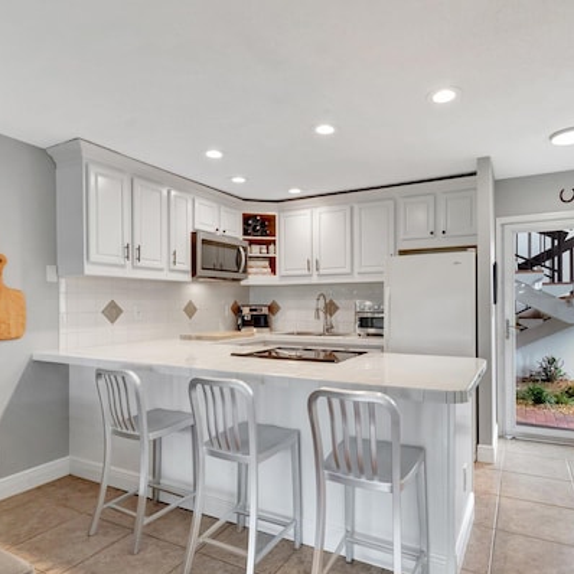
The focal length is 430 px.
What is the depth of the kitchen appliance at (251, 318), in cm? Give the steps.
Edges: (237, 317), (270, 316)
Actual span: about 38.2 cm
Span in pixels = sqrt((270 - 237)^2 + (317 - 316)^2) = 33 px
Distance = focal length * actual span / span in pixels = 430 * 38.2 / 33 = 497.8 cm
